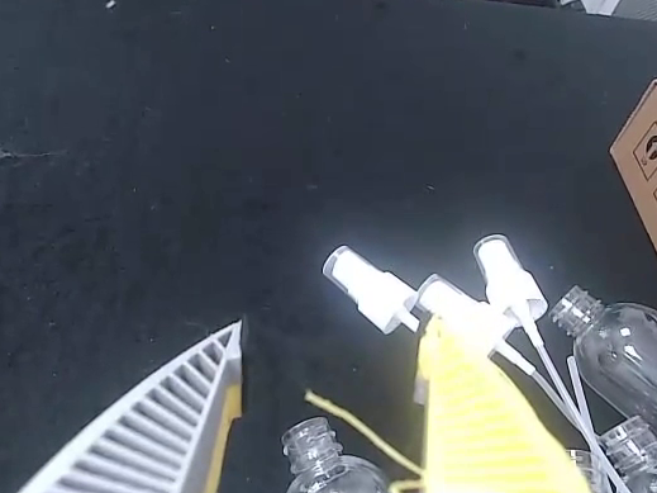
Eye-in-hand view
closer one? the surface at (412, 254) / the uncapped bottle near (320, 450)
Should be the uncapped bottle near (320, 450).

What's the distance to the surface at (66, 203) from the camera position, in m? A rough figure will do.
Looks like 0.29 m.

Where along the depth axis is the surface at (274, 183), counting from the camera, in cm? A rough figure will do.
I'd say 31 cm.

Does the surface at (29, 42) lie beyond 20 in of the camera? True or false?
False

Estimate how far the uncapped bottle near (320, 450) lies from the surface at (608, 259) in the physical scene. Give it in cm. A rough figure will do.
~19 cm

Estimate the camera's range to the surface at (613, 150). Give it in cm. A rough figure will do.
Around 36 cm.

